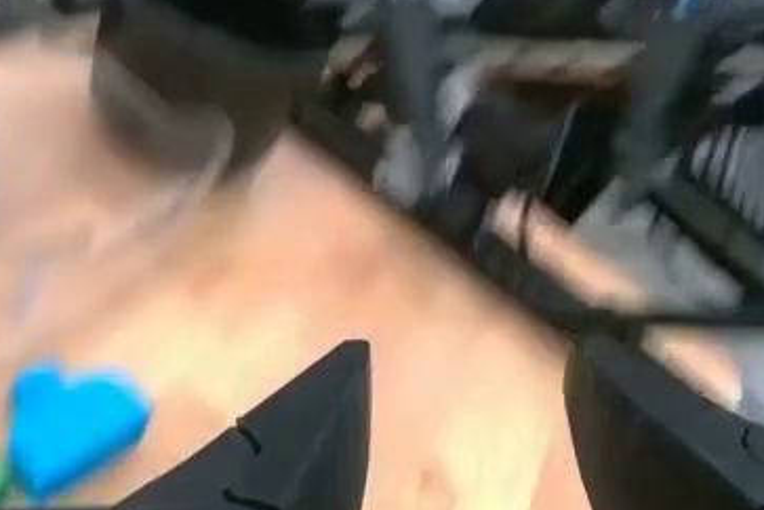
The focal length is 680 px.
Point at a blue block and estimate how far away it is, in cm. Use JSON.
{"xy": [81, 414], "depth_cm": 33.1}
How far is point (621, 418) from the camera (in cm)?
8.2
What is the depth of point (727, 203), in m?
0.833
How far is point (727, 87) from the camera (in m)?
0.250
